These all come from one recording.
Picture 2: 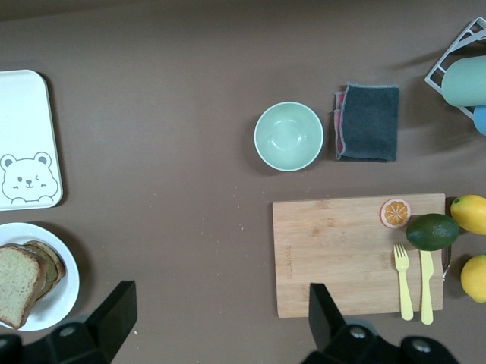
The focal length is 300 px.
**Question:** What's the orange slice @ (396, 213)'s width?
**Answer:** 5.9 cm

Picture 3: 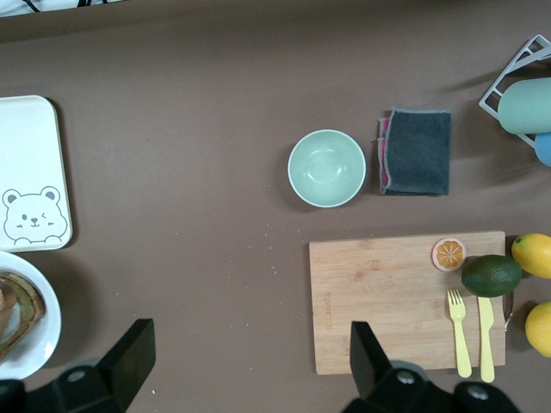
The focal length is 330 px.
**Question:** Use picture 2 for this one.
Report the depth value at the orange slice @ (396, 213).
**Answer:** 55.8 cm

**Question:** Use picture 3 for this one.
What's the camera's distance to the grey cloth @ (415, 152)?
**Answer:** 54.3 cm

